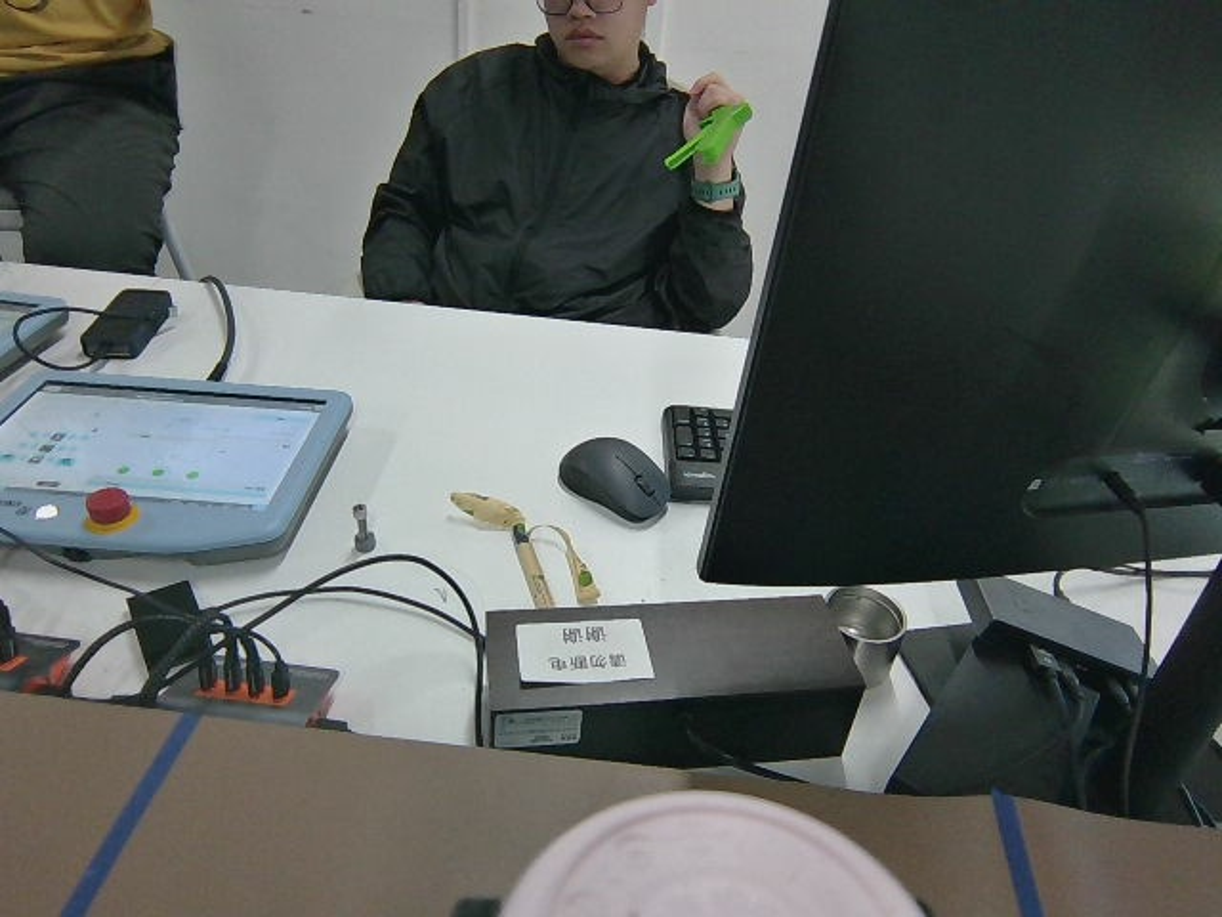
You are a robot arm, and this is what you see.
[request] Determine the distance from the keyboard near 694,430 to the mouse near 604,469. Report lengths in cm. Reply in plain English.
[reply] A string stretched from the keyboard near 694,430 to the mouse near 604,469 would measure 12.2 centimetres.
[request] how long is the thing, the mouse
Report lengths in cm. Reply in plain English.
[reply] From one end to the other, the mouse is roughly 9.7 centimetres.
